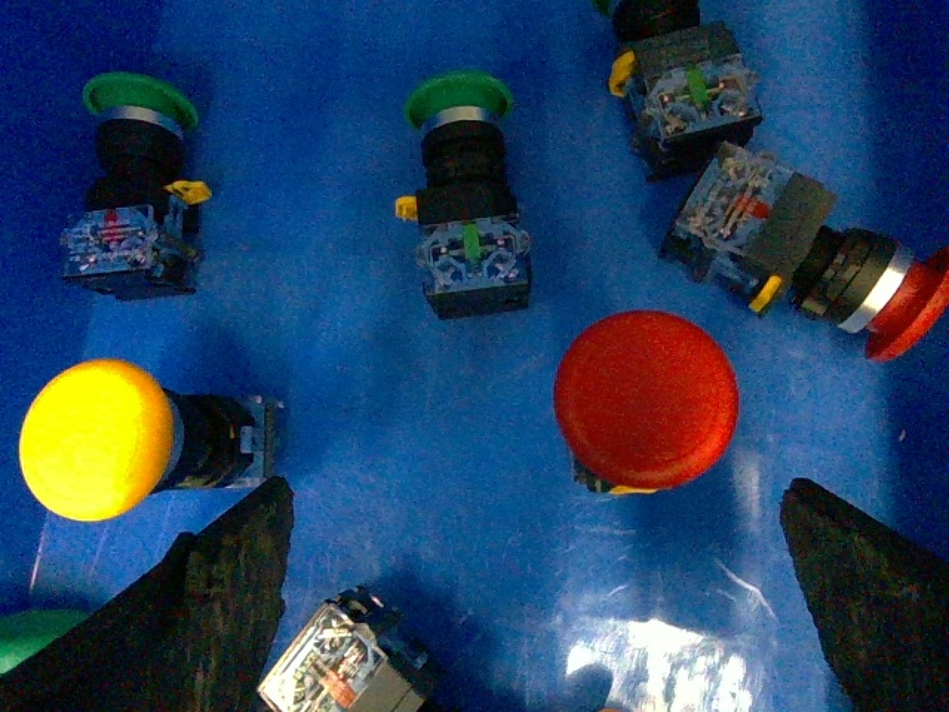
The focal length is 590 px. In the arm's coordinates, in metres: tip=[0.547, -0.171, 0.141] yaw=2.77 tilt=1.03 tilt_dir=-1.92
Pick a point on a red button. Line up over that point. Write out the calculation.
Red button: at (645, 399)
Spot straight below the gripper: (505, 575)
Offset right in the image ~ 0.024 m
Offset up in the image ~ 0.020 m
Image right, in the arm's axes = (cos(yaw), sin(yaw)) = (cos(2.77), sin(2.77)) = (-0.932, 0.363)
Image up, in the arm's axes = (-sin(yaw), cos(yaw)) = (-0.363, -0.932)
Move = offset right * image right + offset up * image up = 0.024 * (-0.932, 0.363) + 0.020 * (-0.363, -0.932) = (-0.030, -0.010) m
Target = tip + move = (0.547, -0.171) + (-0.030, -0.010) = (0.517, -0.181) m
Distance to move = sqrt((-0.030)**2 + (-0.010)**2) = 0.032 m
Lined up before moving (within 0.02 m)? 0.032 >= 0.02, so no
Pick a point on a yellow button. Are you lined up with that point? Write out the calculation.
Yellow button: at (98, 438)
Spot straight below the gripper: (505, 575)
Offset right in the image ~ -0.093 m
Offset up in the image ~ 0.018 m
Image right, in the arm's axes = (cos(yaw), sin(yaw)) = (cos(2.77), sin(2.77)) = (-0.932, 0.363)
Image up, in the arm's axes = (-sin(yaw), cos(yaw)) = (-0.363, -0.932)
Move = offset right * image right + offset up * image up = -0.093 * (-0.932, 0.363) + 0.018 * (-0.363, -0.932) = (0.080, -0.051) m
Target = tip + move = (0.547, -0.171) + (0.080, -0.051) = (0.627, -0.222) m
Distance to move = sqrt(0.080**2 + (-0.051)**2) = 0.095 m
Lined up (within 0.02 m)? 0.095 >= 0.02, so no
